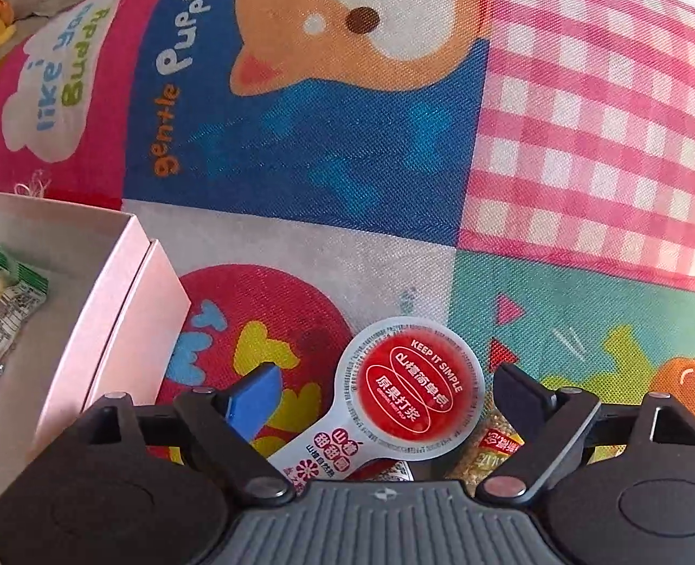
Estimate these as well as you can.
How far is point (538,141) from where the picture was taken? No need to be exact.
17 cm

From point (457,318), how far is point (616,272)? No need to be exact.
10 cm

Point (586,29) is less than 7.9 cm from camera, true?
No

